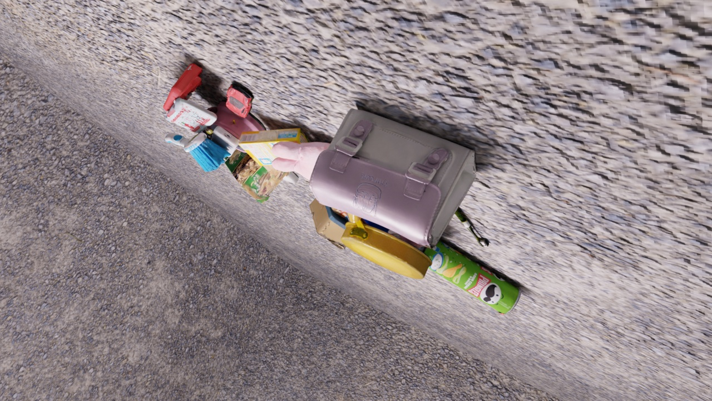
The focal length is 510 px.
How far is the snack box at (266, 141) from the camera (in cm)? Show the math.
Opposite edges: (239, 145), (307, 140)
Real span across the view: about 13.7 cm
Span in the image = sqrt((307 - 239)^2 + (145 - 140)^2) = 68 px
Depth = focal length * real span / span in the image = 510 * 13.7 / 68 = 102.8 cm
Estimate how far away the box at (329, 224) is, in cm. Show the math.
Opposite edges: (313, 200), (344, 248)
Real span across the view: about 13.6 cm
Span in the image = sqrt((344 - 313)^2 + (248 - 200)^2) = 57 px
Depth = focal length * real span / span in the image = 510 * 13.6 / 57 = 121.7 cm
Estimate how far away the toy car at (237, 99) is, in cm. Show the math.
Opposite edges: (226, 92), (251, 107)
Real span across the view: about 5.6 cm
Span in the image = sqrt((251 - 226)^2 + (107 - 92)^2) = 29 px
Depth = focal length * real span / span in the image = 510 * 5.6 / 29 = 98.5 cm
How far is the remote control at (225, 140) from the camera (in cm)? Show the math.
Opposite edges: (213, 130), (236, 148)
Real span across the view: about 6.3 cm
Span in the image = sqrt((236 - 213)^2 + (148 - 130)^2) = 29 px
Depth = focal length * real span / span in the image = 510 * 6.3 / 29 = 110.8 cm
